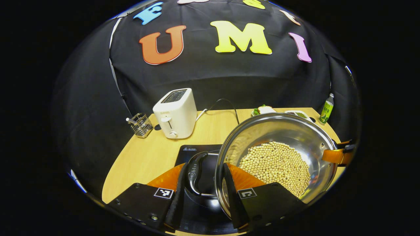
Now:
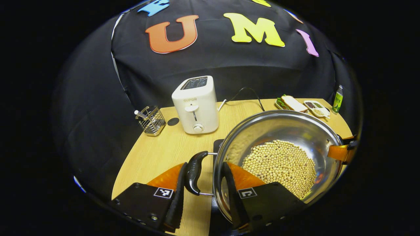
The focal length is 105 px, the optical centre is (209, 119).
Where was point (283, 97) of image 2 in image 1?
[259, 108]
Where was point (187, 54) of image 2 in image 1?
[174, 65]
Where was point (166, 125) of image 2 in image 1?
[153, 129]
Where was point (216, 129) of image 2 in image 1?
[189, 136]
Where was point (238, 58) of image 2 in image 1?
[220, 69]
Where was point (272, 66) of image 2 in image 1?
[255, 75]
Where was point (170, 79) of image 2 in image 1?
[159, 89]
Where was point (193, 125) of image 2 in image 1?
[169, 132]
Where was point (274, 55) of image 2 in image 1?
[258, 64]
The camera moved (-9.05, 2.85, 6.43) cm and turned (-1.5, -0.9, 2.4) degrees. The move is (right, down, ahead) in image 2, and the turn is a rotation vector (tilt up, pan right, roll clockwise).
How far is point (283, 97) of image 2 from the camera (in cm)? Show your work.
Same point in image 1: (259, 108)
Lens distortion: too large to triangulate
Depth ≈ 39.1 cm
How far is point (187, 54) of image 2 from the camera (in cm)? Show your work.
Same point in image 1: (174, 65)
Lens distortion: too large to triangulate
Depth ≈ 41.7 cm
